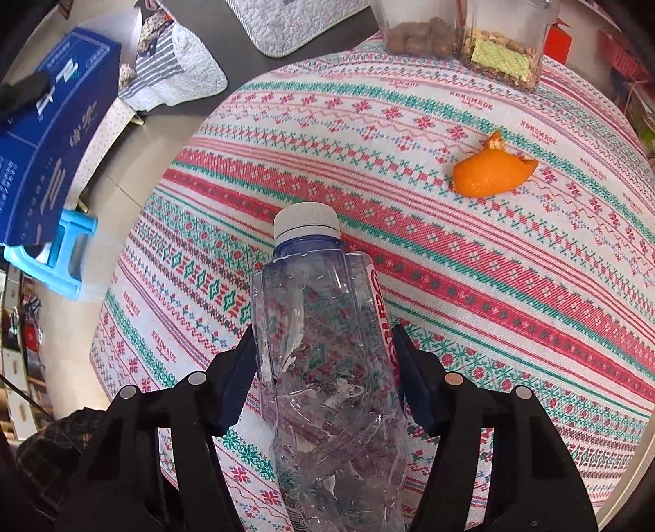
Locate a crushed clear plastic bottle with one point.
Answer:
(324,368)

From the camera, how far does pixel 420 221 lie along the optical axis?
152 millimetres

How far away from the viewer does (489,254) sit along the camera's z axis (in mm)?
135

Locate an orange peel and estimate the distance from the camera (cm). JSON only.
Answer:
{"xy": [491, 176], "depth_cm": 13.0}

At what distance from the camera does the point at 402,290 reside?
143mm

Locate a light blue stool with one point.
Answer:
(62,258)

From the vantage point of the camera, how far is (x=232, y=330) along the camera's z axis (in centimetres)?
15.9

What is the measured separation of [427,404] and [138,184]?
1.086 metres

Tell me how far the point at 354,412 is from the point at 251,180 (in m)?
0.183

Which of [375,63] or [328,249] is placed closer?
[328,249]

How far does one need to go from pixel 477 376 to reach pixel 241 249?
0.178 metres

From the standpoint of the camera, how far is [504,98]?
0.518 feet

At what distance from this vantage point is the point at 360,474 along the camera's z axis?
0.232 ft

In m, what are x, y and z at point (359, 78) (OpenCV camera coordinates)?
(0.032, -0.196, 0.207)

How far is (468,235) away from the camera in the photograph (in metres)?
0.141

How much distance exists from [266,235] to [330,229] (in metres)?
0.075

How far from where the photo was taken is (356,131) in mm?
184

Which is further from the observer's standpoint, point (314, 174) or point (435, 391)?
point (314, 174)

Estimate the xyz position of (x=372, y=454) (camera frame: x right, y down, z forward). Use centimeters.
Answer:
(1.7, 7.0, 7.5)

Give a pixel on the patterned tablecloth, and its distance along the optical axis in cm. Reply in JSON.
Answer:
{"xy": [450, 262], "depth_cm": 14.0}

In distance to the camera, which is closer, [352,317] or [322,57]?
[352,317]
